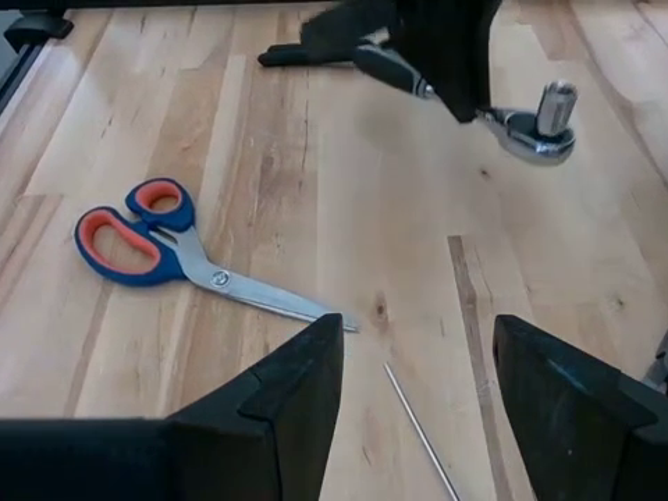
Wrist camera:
How much is the distance from the surface at (x=131, y=224) to the surface at (x=152, y=245)?
3 cm

Give me the range from the camera to the surface at (x=486, y=420).
Options: 12 cm | 24 cm
24 cm

From this vantage point, how far off is the surface at (x=131, y=224)?
Options: 68 cm | 32 cm
32 cm

Let me know the depth of the surface at (x=152, y=245).
Options: 97 cm | 66 cm | 31 cm | 45 cm
31 cm

